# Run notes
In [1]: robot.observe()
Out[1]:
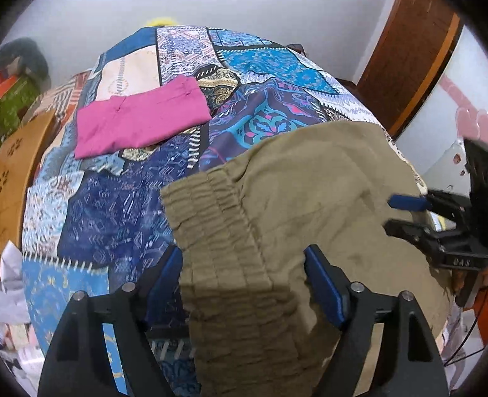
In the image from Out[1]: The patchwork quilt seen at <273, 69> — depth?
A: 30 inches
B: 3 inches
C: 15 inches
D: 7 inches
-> C
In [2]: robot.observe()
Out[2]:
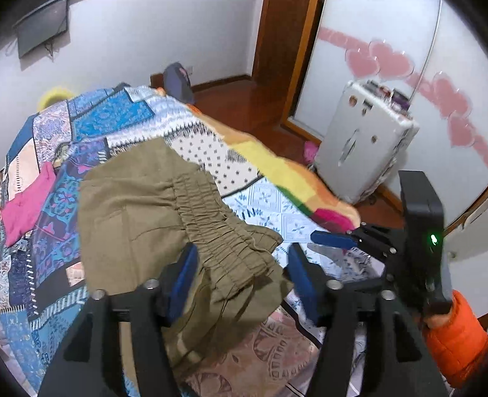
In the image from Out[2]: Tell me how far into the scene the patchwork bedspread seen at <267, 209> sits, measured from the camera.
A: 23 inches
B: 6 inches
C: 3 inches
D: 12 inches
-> D
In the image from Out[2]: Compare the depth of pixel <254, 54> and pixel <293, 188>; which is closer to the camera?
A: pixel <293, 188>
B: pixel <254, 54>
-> A
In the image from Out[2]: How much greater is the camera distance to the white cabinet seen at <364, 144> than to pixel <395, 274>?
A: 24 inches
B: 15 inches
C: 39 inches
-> A
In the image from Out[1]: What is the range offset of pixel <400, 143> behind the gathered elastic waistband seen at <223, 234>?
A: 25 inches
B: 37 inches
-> B
